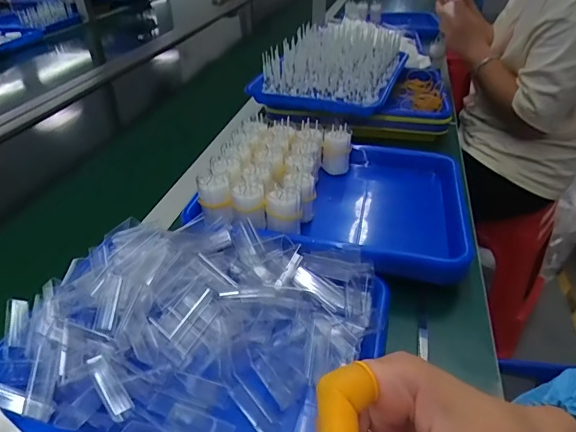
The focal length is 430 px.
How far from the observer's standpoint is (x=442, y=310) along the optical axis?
47.9 centimetres

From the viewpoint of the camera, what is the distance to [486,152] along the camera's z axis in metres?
1.091

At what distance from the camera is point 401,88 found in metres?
0.921

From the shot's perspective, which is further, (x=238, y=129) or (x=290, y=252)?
(x=238, y=129)

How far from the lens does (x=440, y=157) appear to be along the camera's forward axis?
0.646 meters

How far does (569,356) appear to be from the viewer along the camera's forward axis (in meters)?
1.436

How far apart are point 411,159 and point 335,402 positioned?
0.518 m

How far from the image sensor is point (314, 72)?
84.5 centimetres

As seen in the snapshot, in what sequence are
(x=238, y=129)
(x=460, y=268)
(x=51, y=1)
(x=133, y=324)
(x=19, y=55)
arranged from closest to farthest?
(x=133, y=324)
(x=460, y=268)
(x=238, y=129)
(x=19, y=55)
(x=51, y=1)

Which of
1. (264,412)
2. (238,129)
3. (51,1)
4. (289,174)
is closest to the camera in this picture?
(264,412)

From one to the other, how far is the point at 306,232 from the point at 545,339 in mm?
1248

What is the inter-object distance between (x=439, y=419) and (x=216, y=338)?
0.246m

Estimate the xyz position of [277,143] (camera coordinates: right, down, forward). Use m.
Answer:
(-0.014, -0.100, 0.585)

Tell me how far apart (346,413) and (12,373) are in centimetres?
32.0

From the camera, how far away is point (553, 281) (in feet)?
4.742

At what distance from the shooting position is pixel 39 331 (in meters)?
0.379

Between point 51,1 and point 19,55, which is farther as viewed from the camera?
point 51,1

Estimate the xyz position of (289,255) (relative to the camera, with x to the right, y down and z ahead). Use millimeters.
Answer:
(2, 42, 458)

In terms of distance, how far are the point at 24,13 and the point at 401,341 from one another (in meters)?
1.978

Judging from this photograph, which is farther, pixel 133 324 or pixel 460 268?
pixel 460 268

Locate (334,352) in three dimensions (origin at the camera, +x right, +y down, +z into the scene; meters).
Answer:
(0.043, 0.127, 0.398)

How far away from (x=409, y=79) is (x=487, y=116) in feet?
0.927

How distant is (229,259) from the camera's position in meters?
0.455
